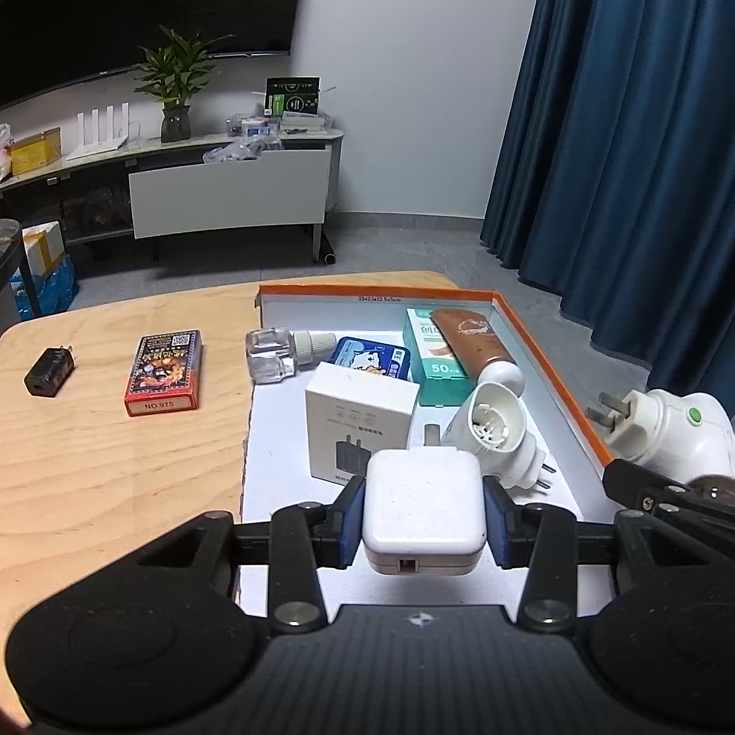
**Asked which side of the red card deck at pixel (166, 371) the brown tube at pixel (471, 341) is on, which answer would be a lie, left or right?**
left

**Which image direction, left or right, takes a centred tool away from the red card deck at pixel (166, 371)?**
right

**Shove the brown tube at pixel (471, 341) toward the TV console at pixel (209, 188): does it go left or right in this picture?**
left

**Would the TV console at pixel (209, 188) have to move rightward in the picture to reach its centre?**
yes

